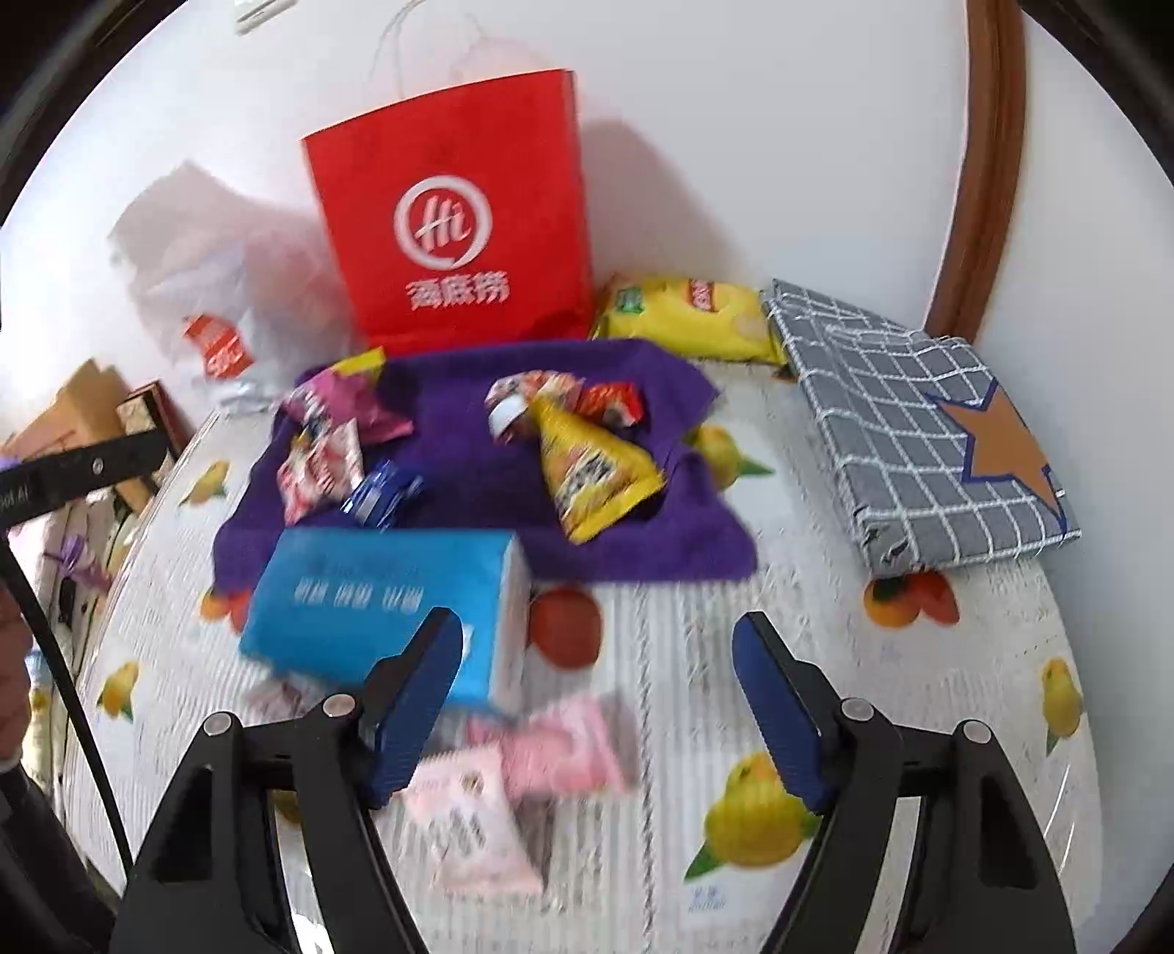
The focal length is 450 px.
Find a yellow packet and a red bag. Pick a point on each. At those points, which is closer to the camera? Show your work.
Yellow packet: at (596, 475), depth: about 25.1 cm
Red bag: at (450, 194), depth: about 28.3 cm
Compare the depths: 25.1 < 28.3
Answer: yellow packet
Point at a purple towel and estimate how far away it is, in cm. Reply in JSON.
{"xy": [682, 534], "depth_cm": 24.9}
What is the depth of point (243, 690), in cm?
21.6
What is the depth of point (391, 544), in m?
0.22
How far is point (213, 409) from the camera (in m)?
0.44
